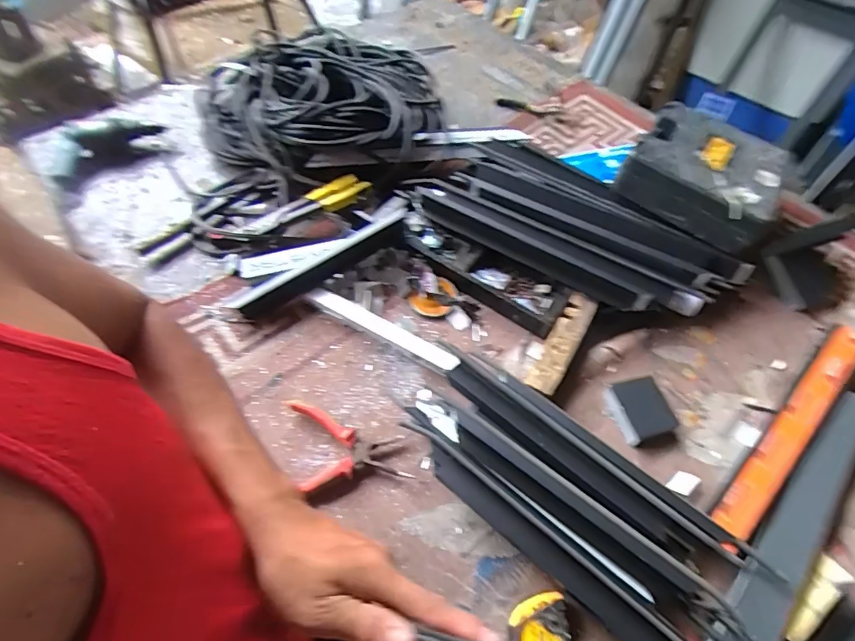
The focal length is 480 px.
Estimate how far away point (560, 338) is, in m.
0.748
